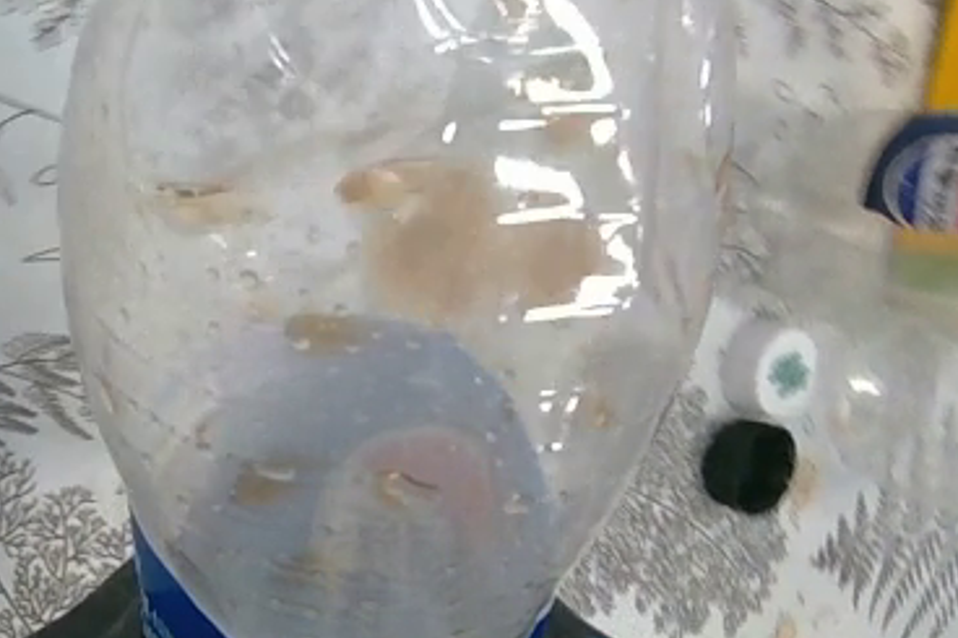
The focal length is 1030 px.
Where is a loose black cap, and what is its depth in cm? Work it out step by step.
Position in the image: (745, 467)
Edge pixels: (738, 512), (756, 423)
Span in pixels = √((756 − 738)² + (512 − 423)²) = 91 px
Actual span ≈ 3.0 cm
Distance = focal length × actual span ÷ span in pixels = 1030 × 3.0 ÷ 91 = 34.0 cm
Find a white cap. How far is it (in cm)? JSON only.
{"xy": [774, 363], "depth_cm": 31.1}
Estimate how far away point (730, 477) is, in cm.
32.0
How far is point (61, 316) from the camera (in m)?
0.213
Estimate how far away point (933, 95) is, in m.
0.331
